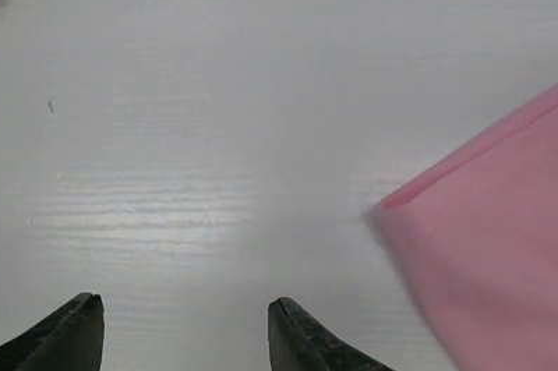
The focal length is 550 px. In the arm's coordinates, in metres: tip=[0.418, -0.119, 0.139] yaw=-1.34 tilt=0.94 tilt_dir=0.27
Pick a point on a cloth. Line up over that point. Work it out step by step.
Cloth: pixel (519, 237)
Where the gripper would land: (211, 291)
Offset right in the picture ≈ 0.146 m
Offset up in the picture ≈ 0.024 m
Picture right, in the arm's axes = (cos(yaw), sin(yaw)) = (cos(-1.34), sin(-1.34)) = (0.229, -0.973)
Picture up, in the arm's axes = (-sin(yaw), cos(yaw)) = (0.973, 0.229)
Move = offset right * picture right + offset up * picture up = 0.146 * (0.229, -0.973) + 0.024 * (0.973, 0.229) = (0.057, -0.137) m
Goal = tip + move = (0.418, -0.119) + (0.057, -0.137) = (0.475, -0.256) m
Distance to move = sqrt(0.057^2 + (-0.137)^2) = 0.148 m
Lined up before moving (within 0.02 m)? 0.148 >= 0.02, so no
